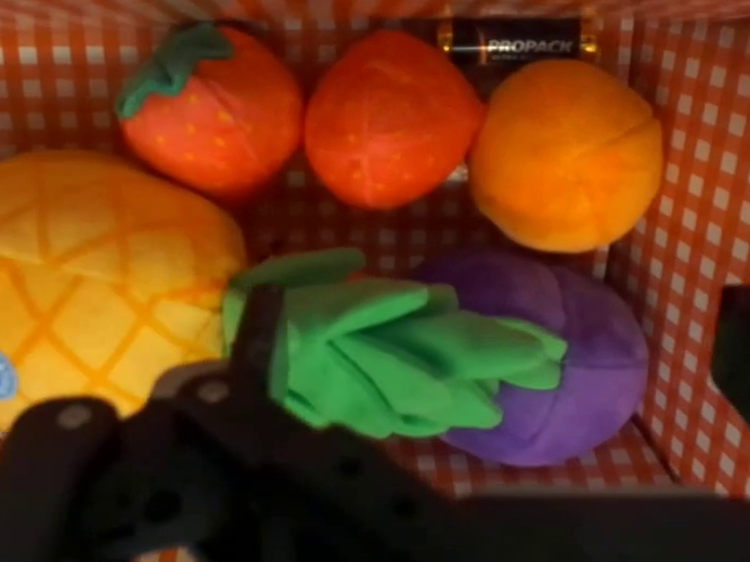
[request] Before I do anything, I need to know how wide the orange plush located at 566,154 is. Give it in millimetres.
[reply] 54mm
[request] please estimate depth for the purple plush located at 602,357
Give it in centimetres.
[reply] 23.1cm
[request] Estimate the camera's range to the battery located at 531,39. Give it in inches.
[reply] 9.4in
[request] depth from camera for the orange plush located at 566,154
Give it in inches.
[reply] 8.7in
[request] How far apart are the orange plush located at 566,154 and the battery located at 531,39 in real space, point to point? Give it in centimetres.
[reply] 4.0cm
